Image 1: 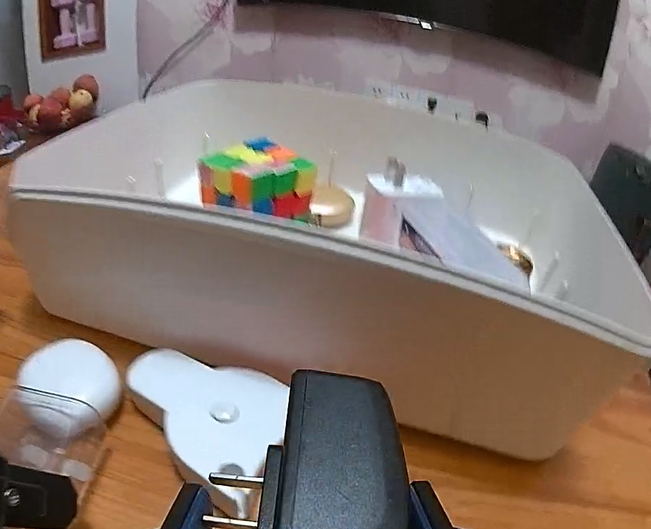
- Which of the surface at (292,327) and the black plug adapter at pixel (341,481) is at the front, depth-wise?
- the black plug adapter at pixel (341,481)
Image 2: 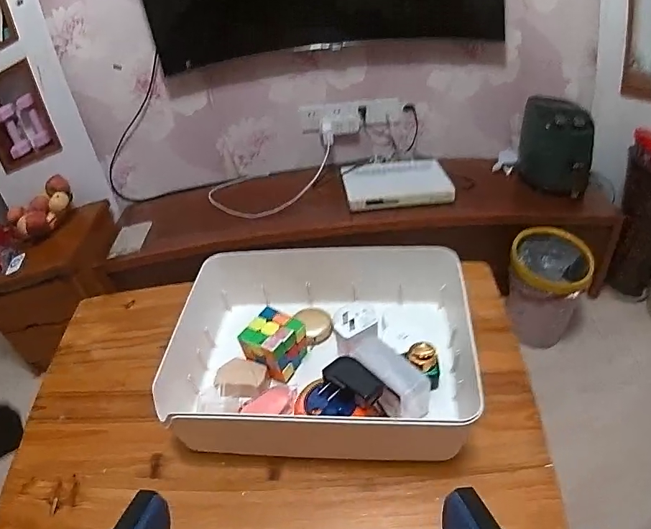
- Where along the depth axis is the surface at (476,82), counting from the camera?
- 138.2 cm
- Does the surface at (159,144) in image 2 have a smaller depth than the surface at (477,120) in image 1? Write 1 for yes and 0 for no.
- 0
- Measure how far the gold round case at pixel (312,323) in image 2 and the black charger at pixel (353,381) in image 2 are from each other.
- 14.2 cm
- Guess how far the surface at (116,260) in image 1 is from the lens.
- 17.4 cm
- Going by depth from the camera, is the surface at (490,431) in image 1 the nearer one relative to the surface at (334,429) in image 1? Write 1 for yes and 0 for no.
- 0
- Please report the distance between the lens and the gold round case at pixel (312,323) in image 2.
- 54.0 cm
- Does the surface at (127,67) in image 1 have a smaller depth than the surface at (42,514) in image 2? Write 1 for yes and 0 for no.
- 0
